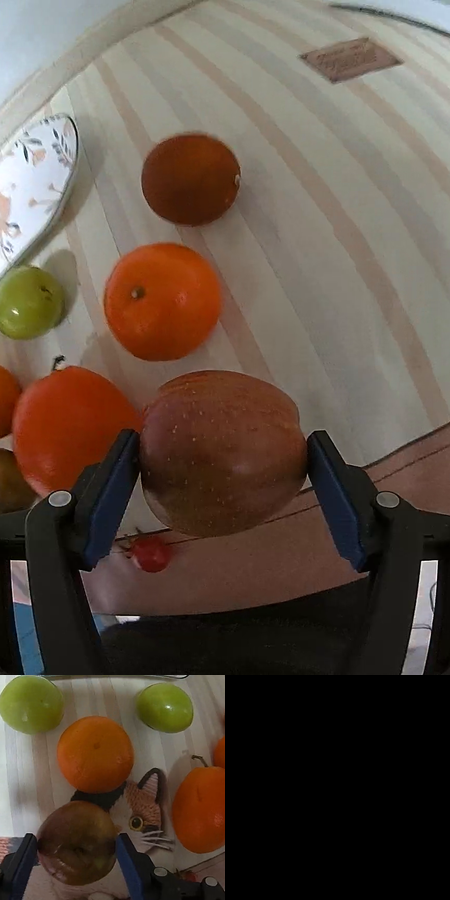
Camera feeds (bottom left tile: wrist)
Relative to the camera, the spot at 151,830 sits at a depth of 18.7 cm.
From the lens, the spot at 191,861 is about 20.0 cm away.
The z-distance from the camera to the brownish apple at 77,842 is 10.7 cm.
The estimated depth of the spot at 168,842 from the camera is 19.2 cm.
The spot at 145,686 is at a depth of 20.3 cm.
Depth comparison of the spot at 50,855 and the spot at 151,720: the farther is the spot at 151,720.
